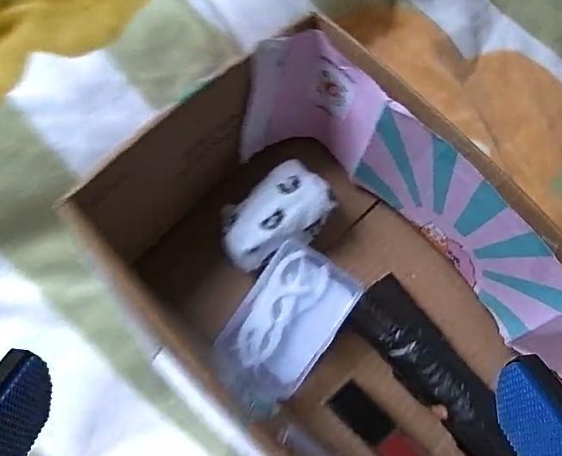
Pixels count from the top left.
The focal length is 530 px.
farther from lens, the spot at pixel <540, 188> or the spot at pixel <201, 146>: the spot at pixel <540, 188>
farther from lens, the spot at pixel <181, 217> or the spot at pixel <125, 211>: the spot at pixel <181, 217>
distance between the spot at pixel <181, 217> and the spot at pixel <396, 338>: 15 cm
the spot at pixel <396, 338> distance from viewpoint: 30 cm
